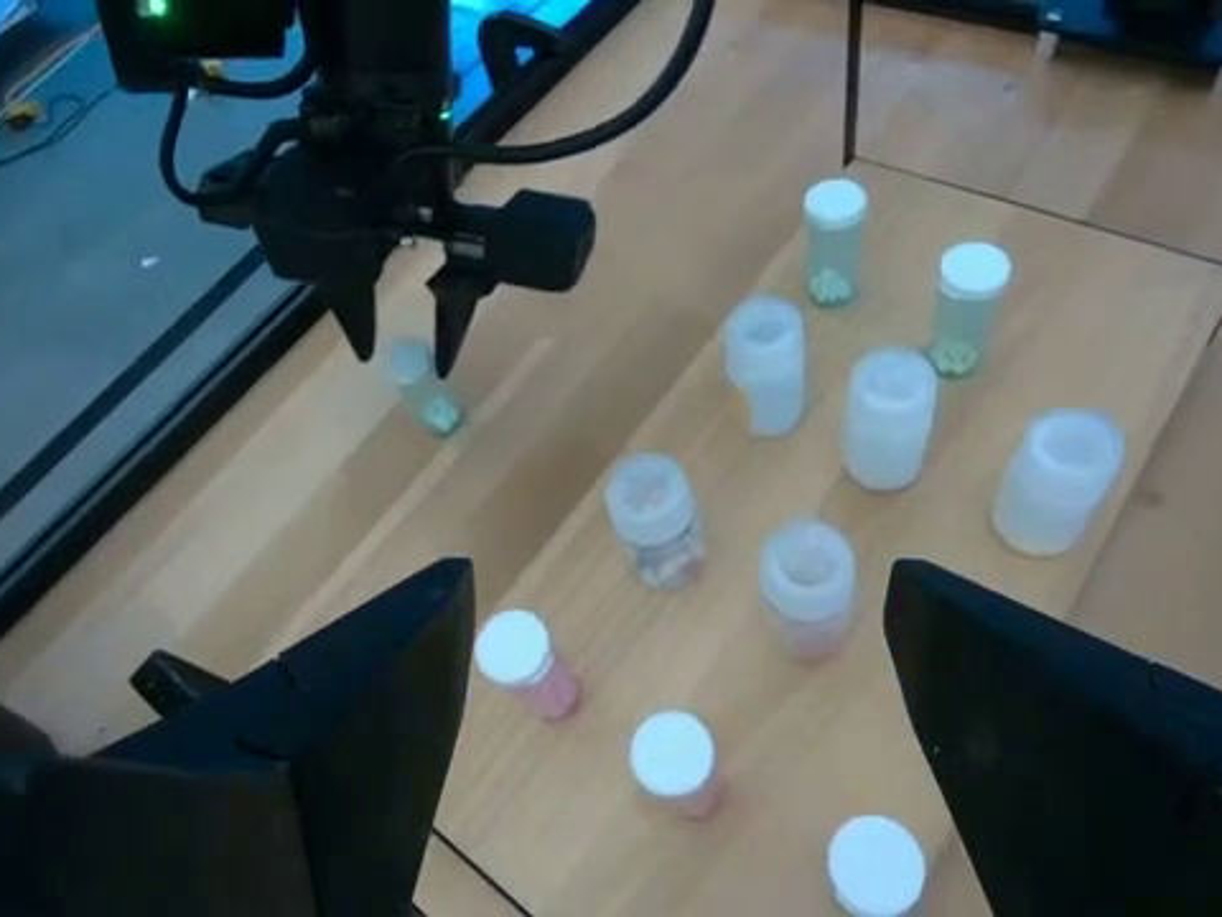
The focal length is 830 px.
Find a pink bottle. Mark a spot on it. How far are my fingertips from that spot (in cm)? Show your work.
Where the fingertips would meet: at (679, 609), depth: about 11.0 cm
Pink bottle: at (520, 663), depth: about 28.5 cm
Ahead = object depth - fingertip depth = 28.5 - 11.0 = 17.5 cm
Right of the fingertips: about -3.9 cm
Down from the fingertips: about 4.9 cm
Total distance = sqrt(ahead^2 + right^2 + down^2) = sqrt(17.5^2 + (-3.9)^2 + 4.9^2) = 18.6 cm
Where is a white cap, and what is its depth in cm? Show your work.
Location: (877, 857)
Edges: (828, 866), (925, 866)
Size in the image = 925 - 828 = 97 px
Actual size: about 2.7 cm
Distance from the camera = focal length * actual size / size in the image = 830 * 2.7 / 97 = 23.1 cm
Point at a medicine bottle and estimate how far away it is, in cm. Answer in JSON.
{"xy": [836, 199], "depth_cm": 36.8}
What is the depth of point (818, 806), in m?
0.299
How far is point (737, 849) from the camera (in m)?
0.296
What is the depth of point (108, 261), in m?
2.106
